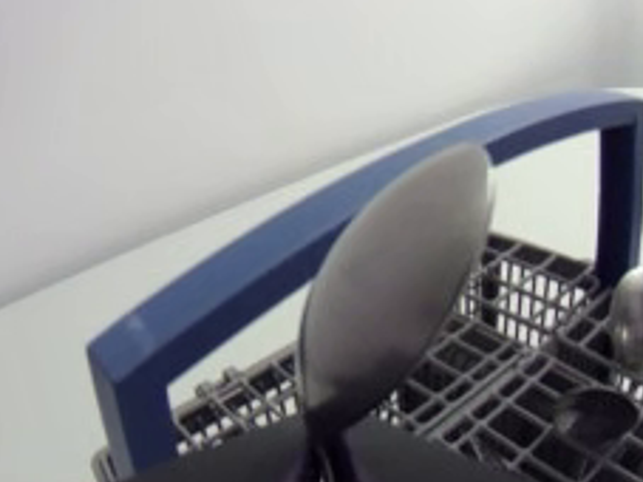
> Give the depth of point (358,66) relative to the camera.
About 706 mm.
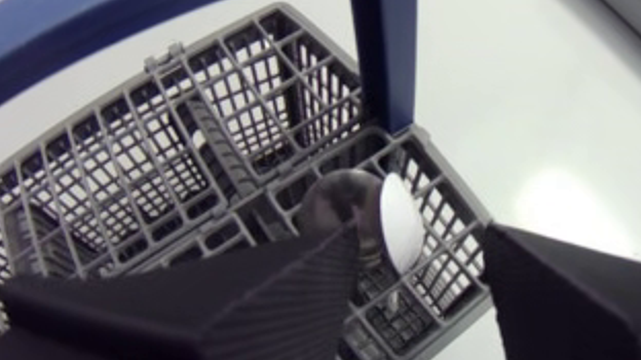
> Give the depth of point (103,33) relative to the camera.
About 67 mm.
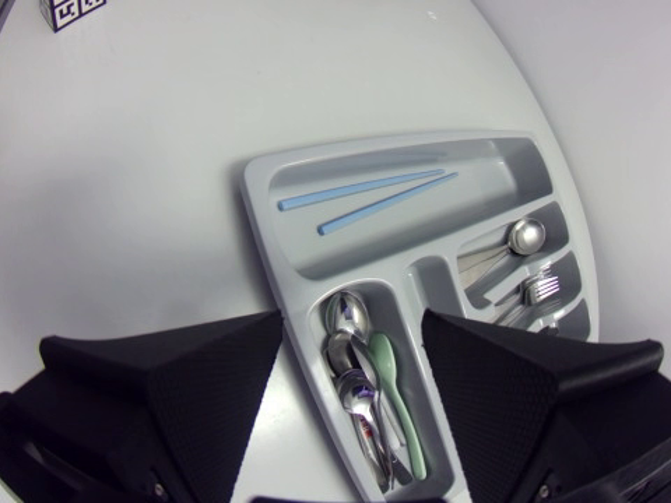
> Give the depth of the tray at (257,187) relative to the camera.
About 180 mm.
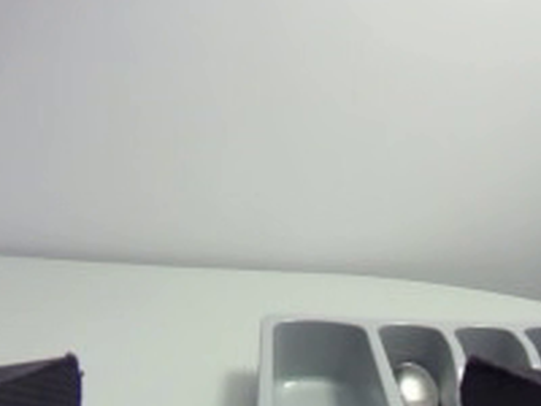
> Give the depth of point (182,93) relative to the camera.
About 775 mm.
